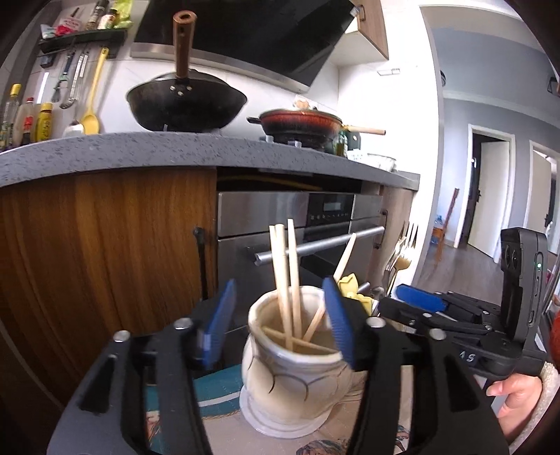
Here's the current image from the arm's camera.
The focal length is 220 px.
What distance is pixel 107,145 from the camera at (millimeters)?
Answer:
176 millimeters.
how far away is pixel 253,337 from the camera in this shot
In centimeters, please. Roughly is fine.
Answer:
12 centimeters.
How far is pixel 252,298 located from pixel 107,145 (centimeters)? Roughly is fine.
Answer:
37 centimeters.
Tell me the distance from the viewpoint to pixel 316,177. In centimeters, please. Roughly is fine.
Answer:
60 centimeters.
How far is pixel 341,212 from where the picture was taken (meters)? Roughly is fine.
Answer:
0.54 meters.
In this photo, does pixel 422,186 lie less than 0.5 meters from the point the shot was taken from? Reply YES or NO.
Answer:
NO.
